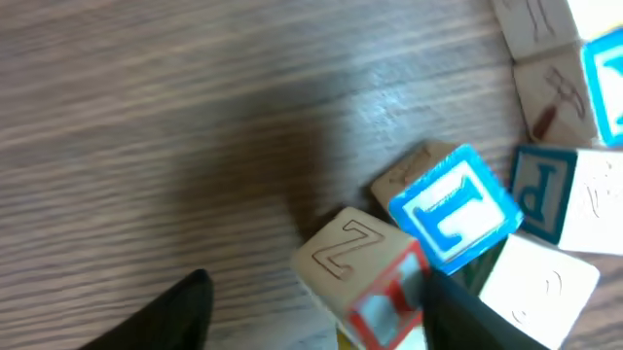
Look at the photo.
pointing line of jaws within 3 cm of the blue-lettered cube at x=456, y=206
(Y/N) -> N
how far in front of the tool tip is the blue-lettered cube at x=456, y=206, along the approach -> About 7 mm along the axis.
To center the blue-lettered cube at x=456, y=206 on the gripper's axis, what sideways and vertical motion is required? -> You'd move 42 mm to the right and 24 mm up.
